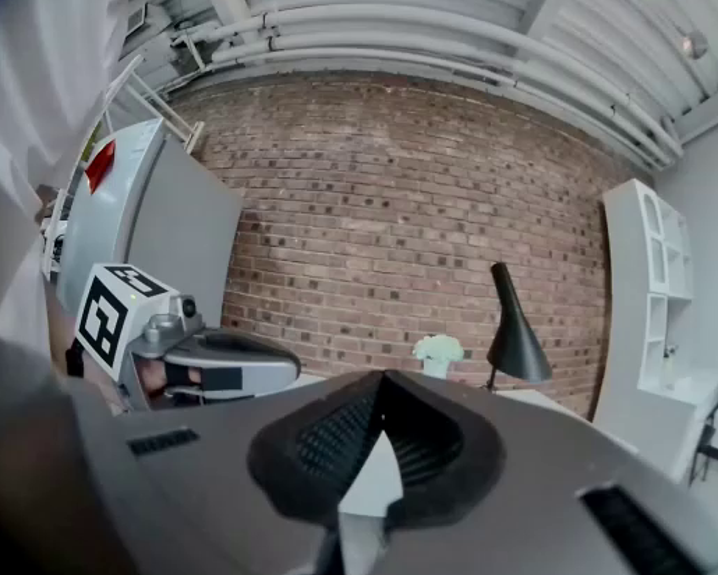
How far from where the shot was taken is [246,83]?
1.065m

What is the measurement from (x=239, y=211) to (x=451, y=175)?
105.8 cm

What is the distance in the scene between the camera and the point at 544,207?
0.846 m

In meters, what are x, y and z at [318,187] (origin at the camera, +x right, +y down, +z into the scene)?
(-0.207, -0.481, 0.962)

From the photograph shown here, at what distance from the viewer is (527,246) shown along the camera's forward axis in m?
0.855

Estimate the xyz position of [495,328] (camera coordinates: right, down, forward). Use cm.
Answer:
(62.7, 20.7, 86.3)

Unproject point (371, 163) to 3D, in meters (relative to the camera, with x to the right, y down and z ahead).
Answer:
(0.051, -0.611, 0.941)

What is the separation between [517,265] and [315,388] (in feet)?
3.647

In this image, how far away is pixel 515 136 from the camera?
871 millimetres

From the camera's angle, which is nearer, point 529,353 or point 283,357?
point 283,357

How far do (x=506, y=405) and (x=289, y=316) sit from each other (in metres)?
0.970

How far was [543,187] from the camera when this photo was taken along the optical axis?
33.39 inches

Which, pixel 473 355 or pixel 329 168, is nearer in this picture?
pixel 473 355

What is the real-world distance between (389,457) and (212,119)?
200.6cm

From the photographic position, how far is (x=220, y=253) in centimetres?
85.6

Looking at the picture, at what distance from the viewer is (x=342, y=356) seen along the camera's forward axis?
3.043ft

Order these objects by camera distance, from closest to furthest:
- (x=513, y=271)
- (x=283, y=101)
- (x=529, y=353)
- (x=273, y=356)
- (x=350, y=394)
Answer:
(x=350, y=394) → (x=273, y=356) → (x=529, y=353) → (x=513, y=271) → (x=283, y=101)

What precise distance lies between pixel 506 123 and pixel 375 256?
119.5 cm

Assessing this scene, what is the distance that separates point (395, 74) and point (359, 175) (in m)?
0.845

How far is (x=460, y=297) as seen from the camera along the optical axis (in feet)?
2.901

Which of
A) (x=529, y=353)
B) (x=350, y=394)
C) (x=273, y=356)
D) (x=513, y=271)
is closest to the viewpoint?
(x=350, y=394)

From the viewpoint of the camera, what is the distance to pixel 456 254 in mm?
891

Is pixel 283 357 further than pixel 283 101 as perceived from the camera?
No
